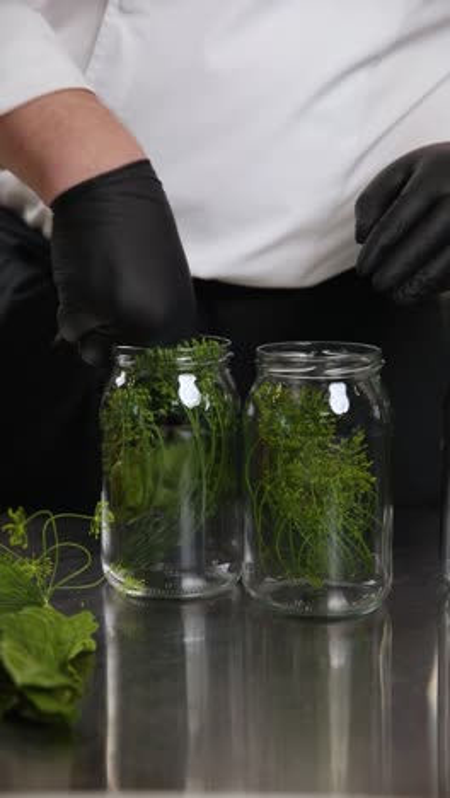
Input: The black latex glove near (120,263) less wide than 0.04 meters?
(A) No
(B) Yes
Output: (A) No
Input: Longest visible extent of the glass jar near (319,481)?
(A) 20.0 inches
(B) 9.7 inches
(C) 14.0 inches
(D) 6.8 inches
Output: (D) 6.8 inches
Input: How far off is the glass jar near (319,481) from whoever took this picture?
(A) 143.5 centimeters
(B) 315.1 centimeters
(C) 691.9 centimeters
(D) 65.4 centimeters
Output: (A) 143.5 centimeters
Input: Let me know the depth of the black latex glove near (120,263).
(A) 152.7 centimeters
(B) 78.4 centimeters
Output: (A) 152.7 centimeters
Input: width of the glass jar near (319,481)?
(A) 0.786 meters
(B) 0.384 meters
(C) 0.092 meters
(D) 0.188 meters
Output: (C) 0.092 meters
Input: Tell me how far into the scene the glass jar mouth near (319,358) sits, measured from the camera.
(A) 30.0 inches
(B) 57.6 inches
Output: (B) 57.6 inches
